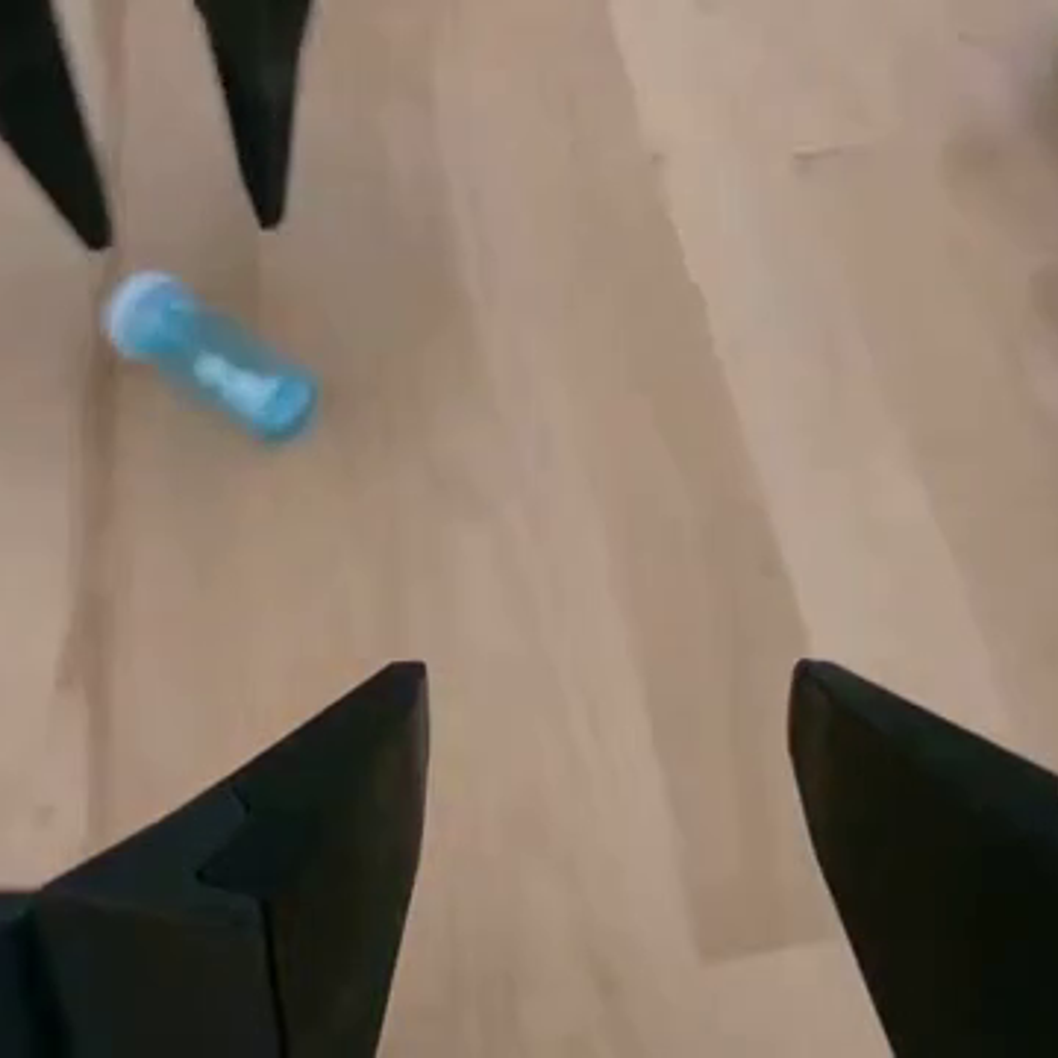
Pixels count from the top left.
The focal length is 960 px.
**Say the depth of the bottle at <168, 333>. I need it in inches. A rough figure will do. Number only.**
11

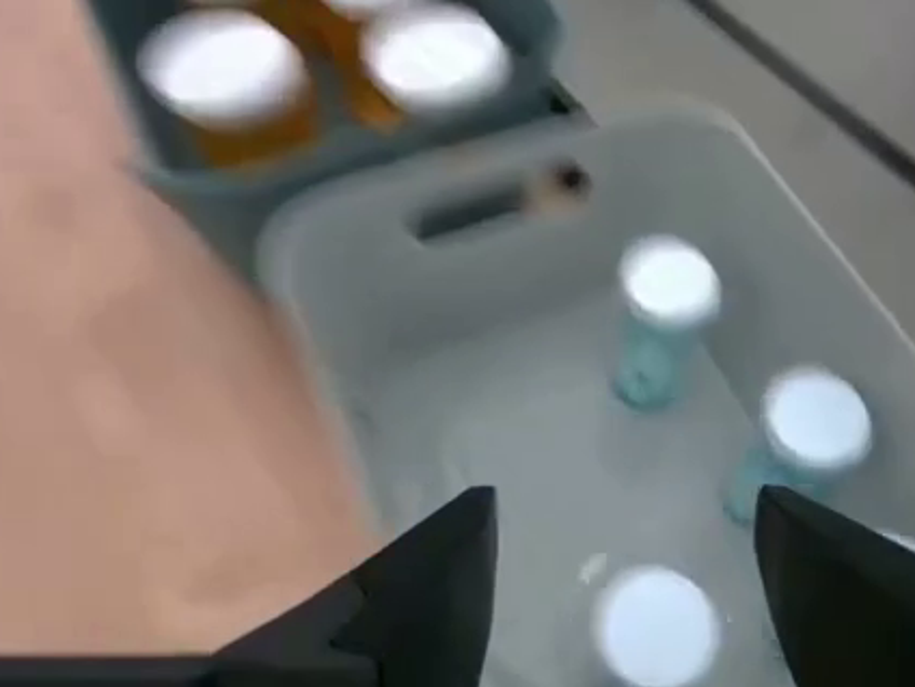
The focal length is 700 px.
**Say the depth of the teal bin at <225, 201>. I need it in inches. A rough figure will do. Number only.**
8

